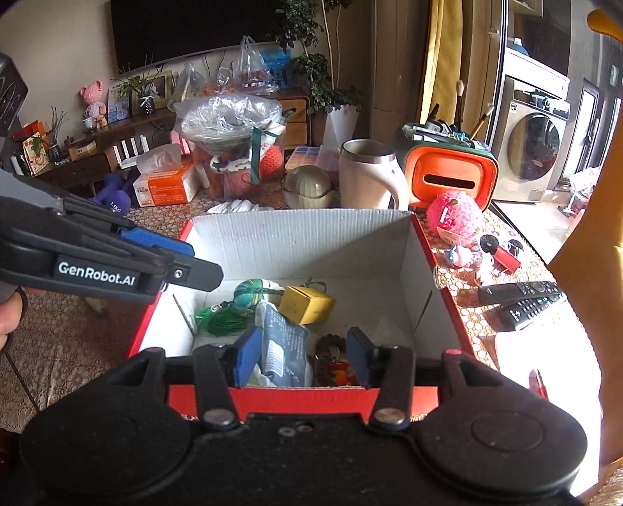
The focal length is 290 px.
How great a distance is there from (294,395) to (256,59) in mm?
1828

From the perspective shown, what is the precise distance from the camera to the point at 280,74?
5.177 feet

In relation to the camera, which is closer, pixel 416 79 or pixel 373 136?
pixel 416 79

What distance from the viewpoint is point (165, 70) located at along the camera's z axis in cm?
147.1

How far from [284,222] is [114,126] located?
6.345ft

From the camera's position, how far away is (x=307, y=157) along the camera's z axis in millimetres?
622

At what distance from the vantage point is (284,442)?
49mm

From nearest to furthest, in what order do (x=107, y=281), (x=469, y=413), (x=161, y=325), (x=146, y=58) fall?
1. (x=469, y=413)
2. (x=107, y=281)
3. (x=161, y=325)
4. (x=146, y=58)

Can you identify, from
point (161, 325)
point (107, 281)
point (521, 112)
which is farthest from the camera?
point (521, 112)

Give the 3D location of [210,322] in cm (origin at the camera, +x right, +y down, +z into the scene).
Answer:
(-11.1, 6.7, 32.2)

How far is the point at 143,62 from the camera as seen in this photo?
4.426ft

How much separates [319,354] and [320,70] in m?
1.724

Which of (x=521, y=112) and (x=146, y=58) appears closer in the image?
(x=521, y=112)

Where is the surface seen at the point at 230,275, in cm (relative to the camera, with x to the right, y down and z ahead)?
(-10.7, 1.5, 40.1)

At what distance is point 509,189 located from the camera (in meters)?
1.498

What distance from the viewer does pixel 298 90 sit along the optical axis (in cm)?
156.3

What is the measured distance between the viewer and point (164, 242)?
7.02 inches

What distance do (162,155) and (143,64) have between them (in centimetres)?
156.9

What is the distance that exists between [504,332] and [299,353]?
262 millimetres

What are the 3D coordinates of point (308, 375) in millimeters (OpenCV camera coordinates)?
(3, 109, 275)

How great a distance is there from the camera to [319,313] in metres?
0.319

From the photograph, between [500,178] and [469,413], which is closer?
[469,413]

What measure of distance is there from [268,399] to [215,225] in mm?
234
